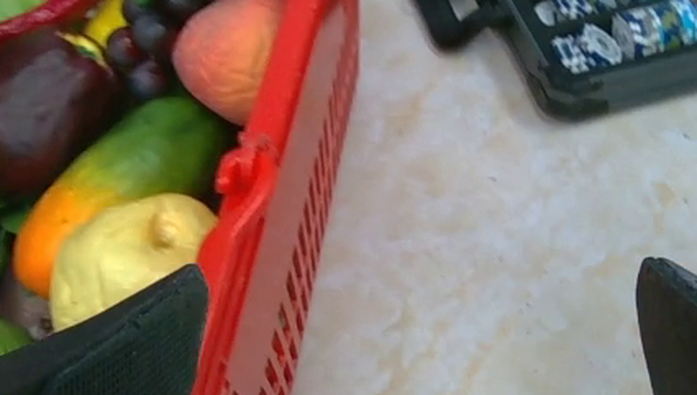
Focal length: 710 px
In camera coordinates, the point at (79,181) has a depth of 32.4cm.
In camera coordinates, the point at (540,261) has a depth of 48.2cm.
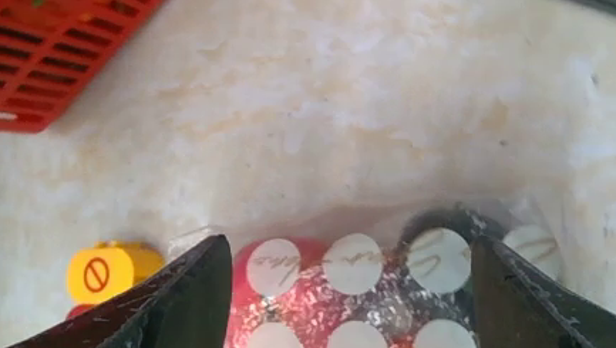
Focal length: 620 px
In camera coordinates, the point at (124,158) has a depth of 48.6cm.
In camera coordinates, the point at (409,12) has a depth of 38.3cm.
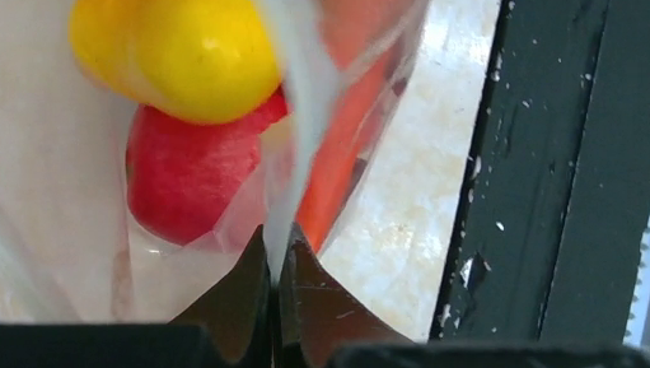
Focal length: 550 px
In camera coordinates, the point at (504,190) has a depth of 35.2cm.
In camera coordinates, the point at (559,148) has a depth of 35.6cm.
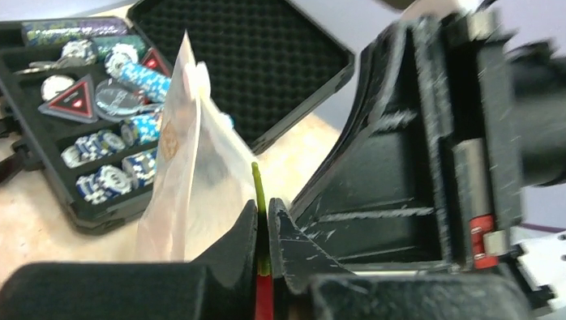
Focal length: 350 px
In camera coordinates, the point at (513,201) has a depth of 13.2cm.
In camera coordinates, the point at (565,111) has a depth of 14.1cm.
